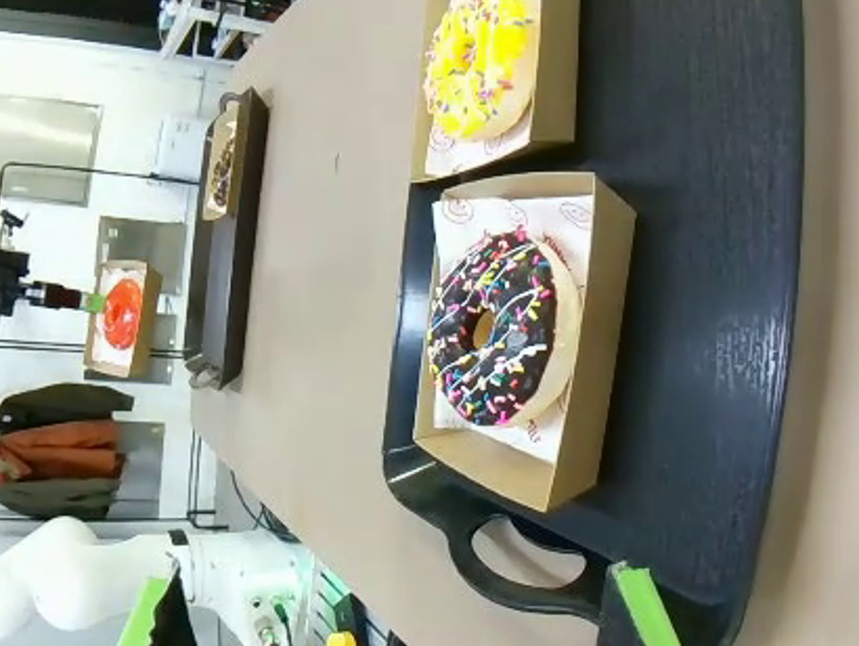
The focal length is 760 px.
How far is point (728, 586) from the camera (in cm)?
26.2
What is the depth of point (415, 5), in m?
0.548
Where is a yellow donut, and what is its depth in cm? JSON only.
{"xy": [487, 36], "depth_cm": 37.1}
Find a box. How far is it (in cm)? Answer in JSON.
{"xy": [541, 485], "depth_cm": 32.7}
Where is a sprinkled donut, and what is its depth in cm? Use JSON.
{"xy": [510, 277], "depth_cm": 34.2}
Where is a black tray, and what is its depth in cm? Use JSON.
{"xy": [692, 68], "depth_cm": 28.8}
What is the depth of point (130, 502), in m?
4.333
